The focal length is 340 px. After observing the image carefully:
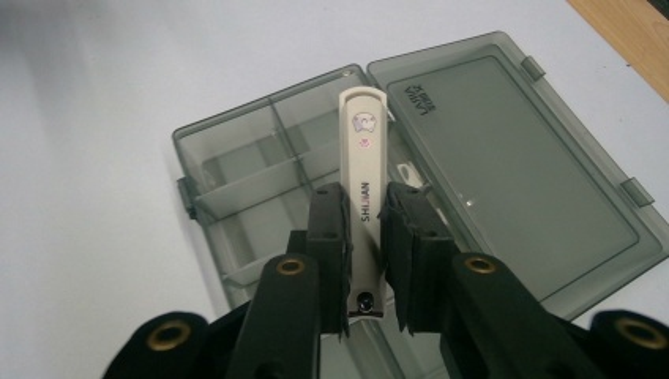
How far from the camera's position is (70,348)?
20.4cm

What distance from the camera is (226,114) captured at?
8.59 inches

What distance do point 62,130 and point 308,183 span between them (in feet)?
0.633

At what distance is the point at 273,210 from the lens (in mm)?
236

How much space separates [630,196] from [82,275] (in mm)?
373

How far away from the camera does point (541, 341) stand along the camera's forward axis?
0.166 feet

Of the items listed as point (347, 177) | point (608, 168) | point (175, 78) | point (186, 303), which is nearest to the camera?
point (347, 177)

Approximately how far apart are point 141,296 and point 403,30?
28.7cm

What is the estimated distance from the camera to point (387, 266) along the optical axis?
0.093m

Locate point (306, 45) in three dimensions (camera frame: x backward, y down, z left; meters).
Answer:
(-0.291, -0.122, 0.023)

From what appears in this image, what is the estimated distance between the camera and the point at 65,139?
0.834ft

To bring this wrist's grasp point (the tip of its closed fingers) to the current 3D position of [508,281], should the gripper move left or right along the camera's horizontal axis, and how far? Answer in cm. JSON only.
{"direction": "right", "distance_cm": 2.4}

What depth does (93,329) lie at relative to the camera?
0.682 ft

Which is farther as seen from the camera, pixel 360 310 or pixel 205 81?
pixel 205 81

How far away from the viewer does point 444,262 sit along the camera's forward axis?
0.245 feet

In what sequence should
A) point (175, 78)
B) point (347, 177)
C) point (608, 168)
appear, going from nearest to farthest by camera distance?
point (347, 177), point (608, 168), point (175, 78)

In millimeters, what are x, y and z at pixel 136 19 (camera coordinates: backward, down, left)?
(-298, -148, 173)

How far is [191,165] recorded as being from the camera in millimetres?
222

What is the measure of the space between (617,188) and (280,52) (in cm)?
27.5

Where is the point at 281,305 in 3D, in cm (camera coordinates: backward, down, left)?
(-6.0, 2.0, 0.9)

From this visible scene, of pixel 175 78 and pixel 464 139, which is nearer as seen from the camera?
pixel 464 139

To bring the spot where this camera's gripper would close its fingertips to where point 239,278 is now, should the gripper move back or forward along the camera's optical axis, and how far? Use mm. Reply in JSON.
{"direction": "forward", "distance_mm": 75}

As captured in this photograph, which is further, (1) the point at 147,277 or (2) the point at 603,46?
(2) the point at 603,46

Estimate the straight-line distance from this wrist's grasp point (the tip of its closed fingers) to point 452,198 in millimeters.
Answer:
145

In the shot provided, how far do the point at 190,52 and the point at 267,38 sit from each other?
66 mm

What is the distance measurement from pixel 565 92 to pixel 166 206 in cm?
32.1

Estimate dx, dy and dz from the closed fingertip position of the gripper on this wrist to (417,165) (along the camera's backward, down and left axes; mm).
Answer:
(-116, -23, -47)
